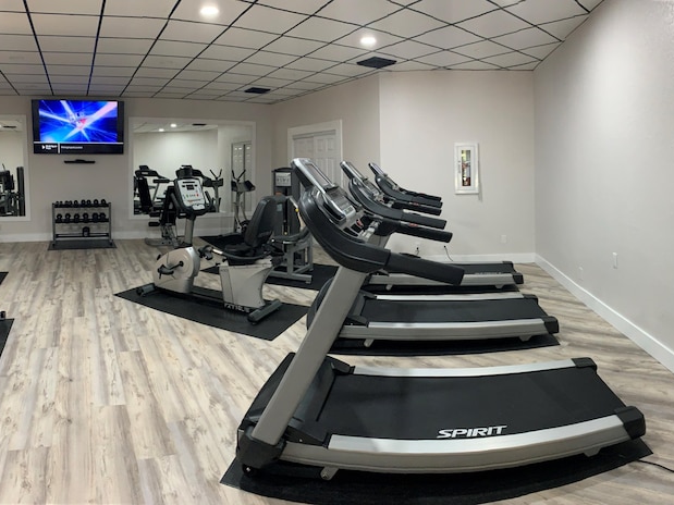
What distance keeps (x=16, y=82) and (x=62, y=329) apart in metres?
4.95

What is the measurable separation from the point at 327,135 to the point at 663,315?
546 centimetres

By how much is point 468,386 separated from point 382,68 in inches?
187

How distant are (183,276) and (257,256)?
2.88 feet

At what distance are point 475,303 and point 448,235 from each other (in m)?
0.94

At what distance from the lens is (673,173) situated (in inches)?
126

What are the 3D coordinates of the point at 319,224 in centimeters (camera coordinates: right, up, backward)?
(-6, 10, -182)

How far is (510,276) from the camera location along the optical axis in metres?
5.05

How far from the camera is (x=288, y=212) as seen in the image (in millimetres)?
6042

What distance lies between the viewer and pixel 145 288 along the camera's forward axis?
5.02 meters

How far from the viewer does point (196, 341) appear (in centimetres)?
376

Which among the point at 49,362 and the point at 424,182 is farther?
the point at 424,182

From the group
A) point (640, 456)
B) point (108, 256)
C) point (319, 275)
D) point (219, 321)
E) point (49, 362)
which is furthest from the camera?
point (108, 256)

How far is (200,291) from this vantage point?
4800 mm

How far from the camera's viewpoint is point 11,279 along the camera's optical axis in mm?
5758

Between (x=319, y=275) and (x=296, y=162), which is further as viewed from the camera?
(x=319, y=275)

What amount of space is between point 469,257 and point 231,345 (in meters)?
3.94

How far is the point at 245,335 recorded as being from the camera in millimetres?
3875

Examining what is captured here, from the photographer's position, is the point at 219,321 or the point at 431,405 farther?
the point at 219,321

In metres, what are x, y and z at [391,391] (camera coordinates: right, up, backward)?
(0.26, -0.67, -2.47)

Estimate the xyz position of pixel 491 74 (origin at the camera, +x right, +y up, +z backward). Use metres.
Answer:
(1.96, 2.26, -6.49)

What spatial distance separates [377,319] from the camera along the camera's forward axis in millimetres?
3727

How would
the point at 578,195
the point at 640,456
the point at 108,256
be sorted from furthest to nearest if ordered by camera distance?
the point at 108,256 → the point at 578,195 → the point at 640,456
